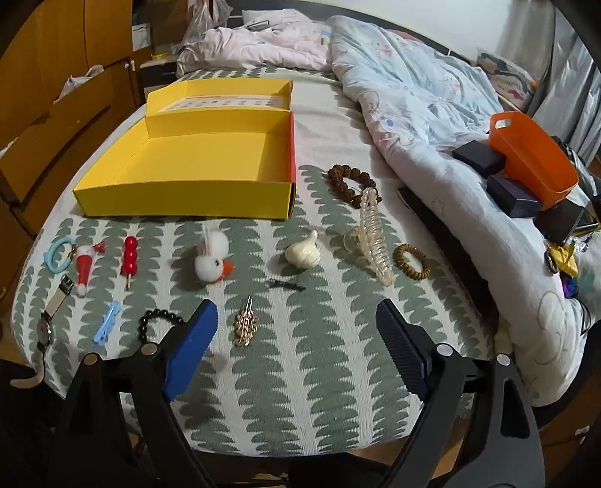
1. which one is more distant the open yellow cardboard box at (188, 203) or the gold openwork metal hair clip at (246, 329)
the open yellow cardboard box
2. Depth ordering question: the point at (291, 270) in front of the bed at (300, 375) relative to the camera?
nope
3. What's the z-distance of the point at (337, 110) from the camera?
53.8 cm
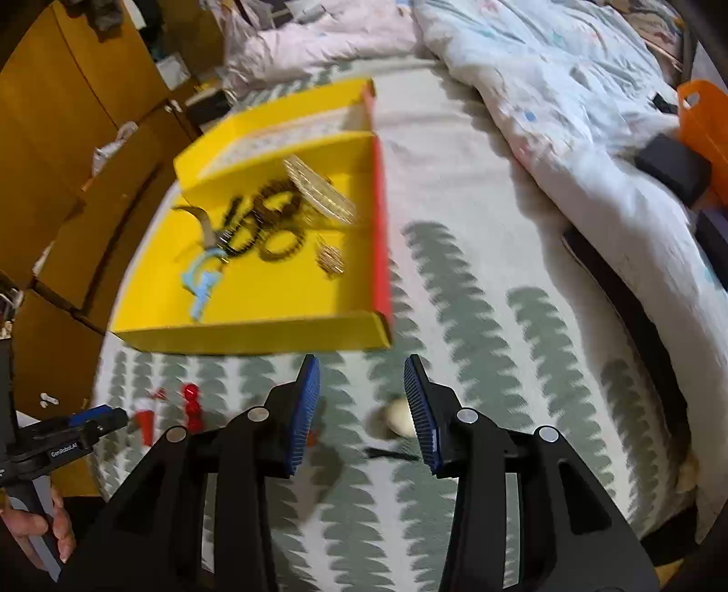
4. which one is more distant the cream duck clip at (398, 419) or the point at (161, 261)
the point at (161, 261)
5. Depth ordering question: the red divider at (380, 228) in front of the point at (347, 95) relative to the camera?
yep
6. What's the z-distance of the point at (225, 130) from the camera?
48.2 cm
